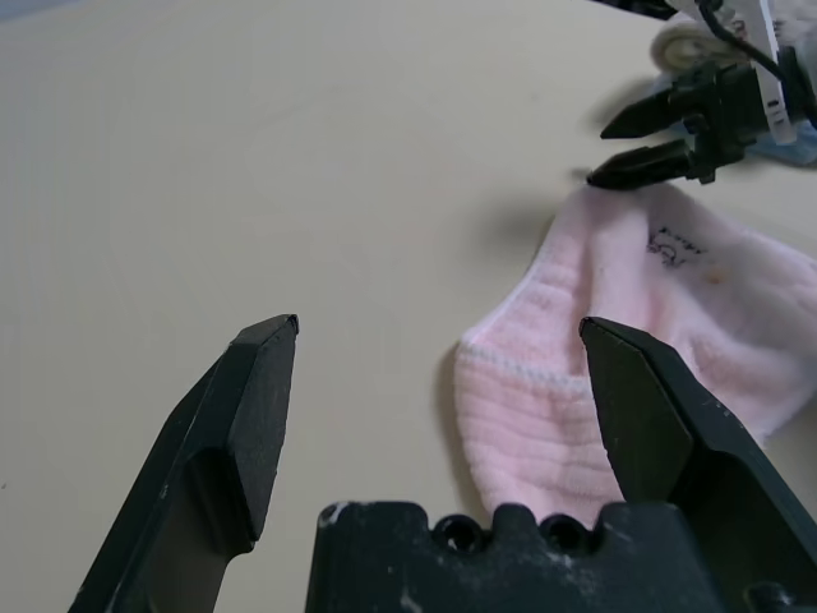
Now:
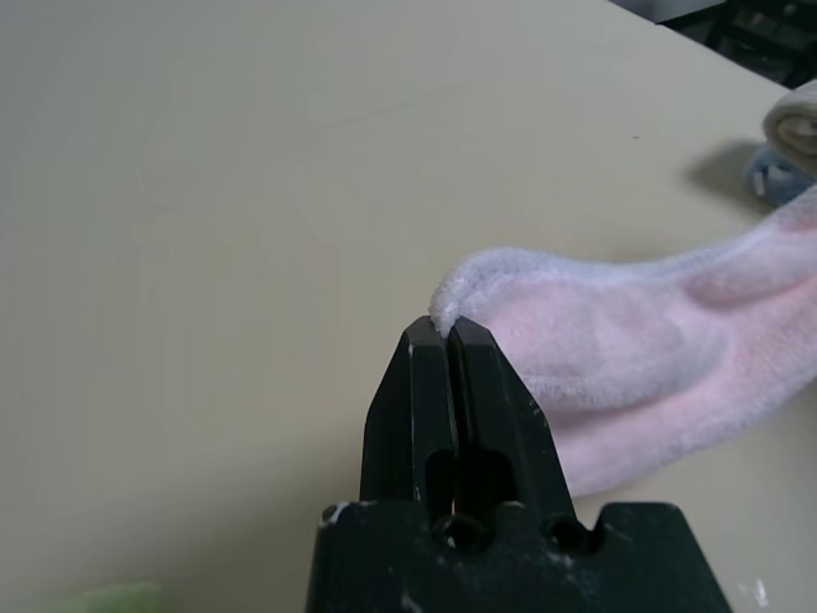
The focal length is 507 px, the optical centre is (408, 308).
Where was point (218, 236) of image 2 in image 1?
[121, 269]
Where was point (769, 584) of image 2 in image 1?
hidden
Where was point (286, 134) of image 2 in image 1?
[184, 160]
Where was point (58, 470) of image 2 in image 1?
out of view
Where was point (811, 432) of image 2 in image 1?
[740, 335]
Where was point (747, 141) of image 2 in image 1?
[642, 76]
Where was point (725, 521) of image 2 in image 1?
hidden
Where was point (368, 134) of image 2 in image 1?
[267, 144]
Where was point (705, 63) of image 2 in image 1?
[594, 16]
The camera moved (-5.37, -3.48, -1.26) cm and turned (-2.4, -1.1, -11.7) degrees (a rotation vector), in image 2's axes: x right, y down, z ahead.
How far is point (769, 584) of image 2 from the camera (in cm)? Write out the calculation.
Match in image 1: hidden, so can't triangulate
Depth ≈ 27.3 cm
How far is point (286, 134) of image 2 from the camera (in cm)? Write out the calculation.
Match in image 1: (184, 160)
Lens distortion: small
With the camera's turn undone = (184, 160) rotated by (2.4, 1.1, 11.7) degrees = (229, 96)
Shift in x = 229 - 286 = -57 px
Pixels from centre = 229 - 408 = -179 px
Depth = (focal length * move right - pixels from centre * move ahead) / shift = (507 * (-5.37) - (-179) * (-1.26)) / (-57) = (-2722.59 - 225.54) / (-57) = -2948.13 / (-57) = 51.7 cm
